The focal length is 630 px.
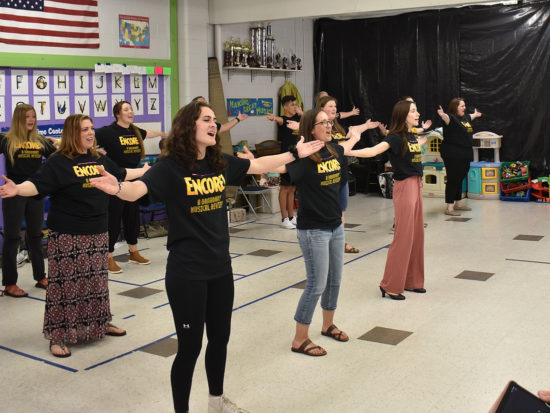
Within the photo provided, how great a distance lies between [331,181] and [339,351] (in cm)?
110

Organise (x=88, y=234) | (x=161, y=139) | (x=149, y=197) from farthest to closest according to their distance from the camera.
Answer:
(x=161, y=139) → (x=88, y=234) → (x=149, y=197)

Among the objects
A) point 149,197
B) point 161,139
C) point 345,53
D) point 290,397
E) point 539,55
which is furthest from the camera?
point 345,53

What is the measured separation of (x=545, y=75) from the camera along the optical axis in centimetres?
1027

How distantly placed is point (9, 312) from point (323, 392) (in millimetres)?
2963

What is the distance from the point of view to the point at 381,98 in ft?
39.0

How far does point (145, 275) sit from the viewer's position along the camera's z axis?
20.5ft

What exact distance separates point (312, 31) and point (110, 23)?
517 centimetres

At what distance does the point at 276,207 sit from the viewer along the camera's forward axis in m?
9.81

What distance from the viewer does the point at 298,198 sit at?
13.3 ft

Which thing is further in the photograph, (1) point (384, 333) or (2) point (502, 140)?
(2) point (502, 140)

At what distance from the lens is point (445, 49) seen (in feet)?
36.3

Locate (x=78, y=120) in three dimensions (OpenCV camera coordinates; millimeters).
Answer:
(-1325, -577, 4276)

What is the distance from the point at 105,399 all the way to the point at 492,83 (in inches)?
359

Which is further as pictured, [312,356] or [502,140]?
[502,140]

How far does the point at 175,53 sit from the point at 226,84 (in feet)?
4.12

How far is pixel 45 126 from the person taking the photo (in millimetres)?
7450

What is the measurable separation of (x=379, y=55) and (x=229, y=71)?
3.19m

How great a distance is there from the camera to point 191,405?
3405mm

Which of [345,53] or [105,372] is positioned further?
[345,53]

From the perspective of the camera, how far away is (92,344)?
14.5 ft

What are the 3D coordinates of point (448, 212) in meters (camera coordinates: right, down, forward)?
(2.49, 0.09, 9.15)

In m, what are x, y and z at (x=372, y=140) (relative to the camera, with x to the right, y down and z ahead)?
(1.86, -1.26, 12.19)
